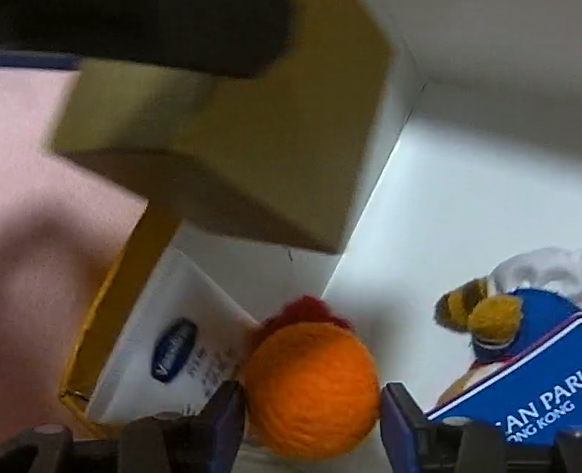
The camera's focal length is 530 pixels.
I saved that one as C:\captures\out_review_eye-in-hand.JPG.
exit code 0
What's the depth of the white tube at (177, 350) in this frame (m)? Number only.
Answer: 0.162
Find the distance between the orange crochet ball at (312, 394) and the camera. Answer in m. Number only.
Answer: 0.132
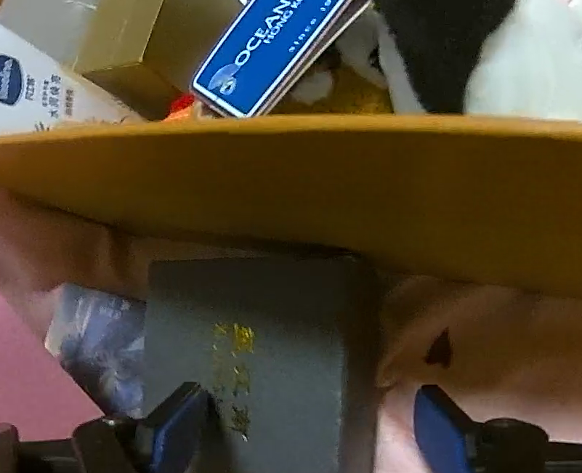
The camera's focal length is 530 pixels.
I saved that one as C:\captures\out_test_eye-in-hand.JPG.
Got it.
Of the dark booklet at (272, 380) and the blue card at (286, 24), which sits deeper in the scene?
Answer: dark booklet
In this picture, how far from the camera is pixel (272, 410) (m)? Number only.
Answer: 0.153
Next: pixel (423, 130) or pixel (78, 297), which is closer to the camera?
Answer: pixel (423, 130)
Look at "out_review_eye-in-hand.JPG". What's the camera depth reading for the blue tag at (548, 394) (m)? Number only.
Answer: 0.126
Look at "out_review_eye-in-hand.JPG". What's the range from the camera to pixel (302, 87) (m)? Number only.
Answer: 0.102
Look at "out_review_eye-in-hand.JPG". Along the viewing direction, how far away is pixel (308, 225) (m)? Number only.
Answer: 0.111
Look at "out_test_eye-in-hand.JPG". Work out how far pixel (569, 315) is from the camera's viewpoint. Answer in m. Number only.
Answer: 0.151
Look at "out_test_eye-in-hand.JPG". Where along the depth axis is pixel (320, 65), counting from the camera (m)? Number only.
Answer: 0.140
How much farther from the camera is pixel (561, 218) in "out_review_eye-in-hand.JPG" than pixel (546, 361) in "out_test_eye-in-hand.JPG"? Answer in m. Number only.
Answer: 0.067
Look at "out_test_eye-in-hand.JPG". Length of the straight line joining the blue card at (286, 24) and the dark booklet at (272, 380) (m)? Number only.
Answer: 0.099
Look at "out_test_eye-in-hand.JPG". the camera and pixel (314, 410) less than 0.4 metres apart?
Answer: Yes
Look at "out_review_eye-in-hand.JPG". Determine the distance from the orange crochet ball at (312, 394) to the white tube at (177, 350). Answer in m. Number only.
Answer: 0.051
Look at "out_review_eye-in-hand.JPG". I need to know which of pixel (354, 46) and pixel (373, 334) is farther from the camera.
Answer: pixel (373, 334)
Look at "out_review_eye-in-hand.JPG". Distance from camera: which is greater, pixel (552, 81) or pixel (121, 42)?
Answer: pixel (552, 81)
